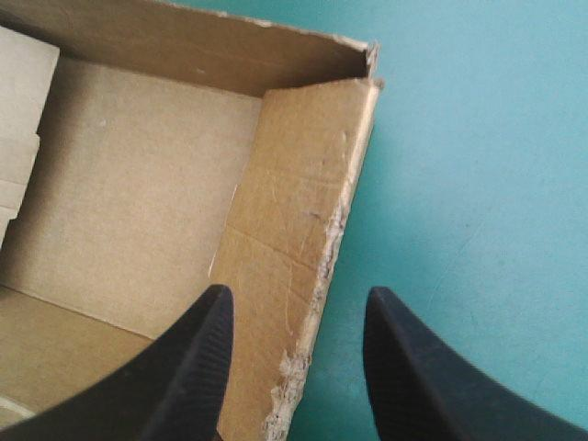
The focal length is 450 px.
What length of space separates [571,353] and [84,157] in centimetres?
33.2

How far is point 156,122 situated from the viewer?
31.2 cm

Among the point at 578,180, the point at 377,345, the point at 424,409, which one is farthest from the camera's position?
the point at 578,180

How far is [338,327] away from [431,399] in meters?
0.224

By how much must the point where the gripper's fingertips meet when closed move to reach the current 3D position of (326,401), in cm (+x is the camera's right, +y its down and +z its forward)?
(2.0, 9.5, 16.6)

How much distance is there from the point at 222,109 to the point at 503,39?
18.1cm

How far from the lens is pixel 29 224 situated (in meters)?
0.326

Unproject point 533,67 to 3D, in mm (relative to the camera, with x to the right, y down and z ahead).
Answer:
(144, -79, 275)

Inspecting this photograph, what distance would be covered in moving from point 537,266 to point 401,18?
174 mm

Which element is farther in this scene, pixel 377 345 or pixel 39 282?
pixel 39 282

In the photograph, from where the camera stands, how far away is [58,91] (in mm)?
326

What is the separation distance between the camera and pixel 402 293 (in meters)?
0.282

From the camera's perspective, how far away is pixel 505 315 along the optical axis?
0.268 metres

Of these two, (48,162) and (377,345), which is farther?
(48,162)

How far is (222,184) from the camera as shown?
30.1 cm

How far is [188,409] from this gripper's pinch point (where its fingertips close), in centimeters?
4.8

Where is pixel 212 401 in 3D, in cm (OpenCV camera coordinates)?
(-1.8, 4.4, 10.0)

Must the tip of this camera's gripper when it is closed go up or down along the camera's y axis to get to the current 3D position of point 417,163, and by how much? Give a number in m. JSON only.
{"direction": "up", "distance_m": 0.054}

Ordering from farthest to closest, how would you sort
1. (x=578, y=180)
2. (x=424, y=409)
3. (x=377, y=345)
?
(x=578, y=180)
(x=377, y=345)
(x=424, y=409)

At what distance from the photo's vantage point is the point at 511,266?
27.0 cm

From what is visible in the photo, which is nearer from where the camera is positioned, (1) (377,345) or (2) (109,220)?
(1) (377,345)

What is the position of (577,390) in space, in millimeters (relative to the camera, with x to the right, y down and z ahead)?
(160, 108, 257)

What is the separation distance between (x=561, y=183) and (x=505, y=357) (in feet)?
0.350

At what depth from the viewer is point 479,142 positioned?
279 mm

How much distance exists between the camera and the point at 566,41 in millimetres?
272

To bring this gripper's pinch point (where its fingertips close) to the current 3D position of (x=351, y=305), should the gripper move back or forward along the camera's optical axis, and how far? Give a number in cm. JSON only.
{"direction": "forward", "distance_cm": 16.6}

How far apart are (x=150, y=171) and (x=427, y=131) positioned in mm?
185
